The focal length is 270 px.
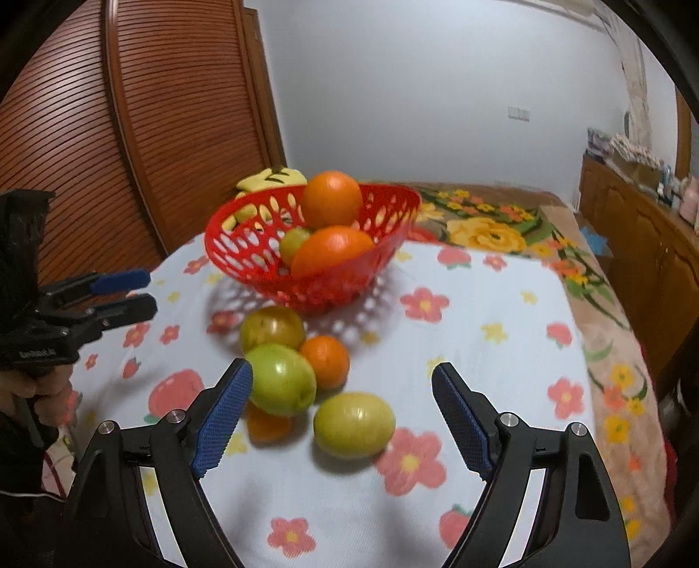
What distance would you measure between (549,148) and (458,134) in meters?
0.735

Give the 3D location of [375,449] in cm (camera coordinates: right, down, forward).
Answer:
(2.2, 10.5, 15.3)

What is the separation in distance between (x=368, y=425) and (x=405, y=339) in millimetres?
117

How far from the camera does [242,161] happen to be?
107.6cm

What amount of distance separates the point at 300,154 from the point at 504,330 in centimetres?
232.2

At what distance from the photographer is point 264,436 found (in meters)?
0.174

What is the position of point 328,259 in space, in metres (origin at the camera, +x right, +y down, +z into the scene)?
(-0.014, -0.029, 0.258)

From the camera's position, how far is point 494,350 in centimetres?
22.3

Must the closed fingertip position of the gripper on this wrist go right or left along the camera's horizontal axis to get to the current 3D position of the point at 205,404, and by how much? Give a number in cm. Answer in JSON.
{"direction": "left", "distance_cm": 4.7}

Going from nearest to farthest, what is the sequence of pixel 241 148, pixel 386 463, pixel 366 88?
pixel 386 463 → pixel 241 148 → pixel 366 88

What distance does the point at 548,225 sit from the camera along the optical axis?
2.886ft

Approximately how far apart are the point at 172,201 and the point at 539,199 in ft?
5.343

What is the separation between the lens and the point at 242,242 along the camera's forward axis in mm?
389

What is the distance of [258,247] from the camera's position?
346 mm

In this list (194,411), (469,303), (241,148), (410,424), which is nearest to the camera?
(194,411)

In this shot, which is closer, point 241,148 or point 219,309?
point 219,309

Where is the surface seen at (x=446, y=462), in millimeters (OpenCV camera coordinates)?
(76, 126, 156)

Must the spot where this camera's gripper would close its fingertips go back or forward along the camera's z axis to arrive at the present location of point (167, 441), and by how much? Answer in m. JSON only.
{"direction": "back", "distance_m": 0.074}

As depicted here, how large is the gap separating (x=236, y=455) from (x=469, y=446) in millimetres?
187

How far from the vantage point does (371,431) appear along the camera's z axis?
5.92 inches

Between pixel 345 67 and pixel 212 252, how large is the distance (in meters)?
2.050

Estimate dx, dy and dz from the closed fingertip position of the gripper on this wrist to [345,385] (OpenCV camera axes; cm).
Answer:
(0.1, 4.7, 9.4)

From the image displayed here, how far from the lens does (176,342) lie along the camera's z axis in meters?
0.284

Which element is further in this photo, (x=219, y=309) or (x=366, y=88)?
(x=366, y=88)

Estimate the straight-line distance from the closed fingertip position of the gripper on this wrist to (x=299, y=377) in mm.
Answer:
51

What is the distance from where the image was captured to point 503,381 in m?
0.197

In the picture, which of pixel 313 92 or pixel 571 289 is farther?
pixel 313 92
